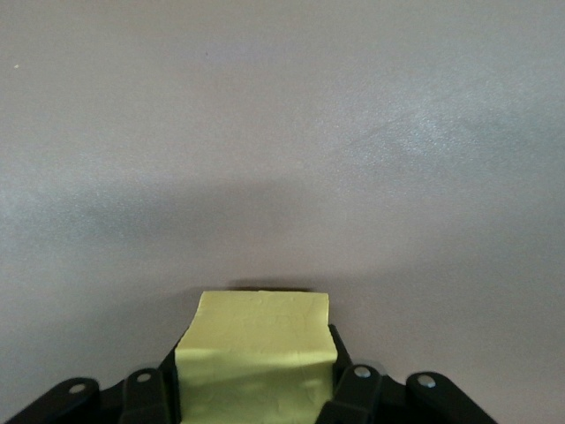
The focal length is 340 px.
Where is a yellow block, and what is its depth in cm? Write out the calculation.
Location: (256, 355)
Edges: (176, 357), (335, 357)
Size in the image = 335 - 176 = 159 px
Physical size ≈ 5.7 cm
Distance = focal length * physical size / size in the image = 340 * 5.7 / 159 = 12.2 cm
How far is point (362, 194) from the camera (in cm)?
18.8
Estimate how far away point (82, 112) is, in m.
0.184
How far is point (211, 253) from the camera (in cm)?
19.2
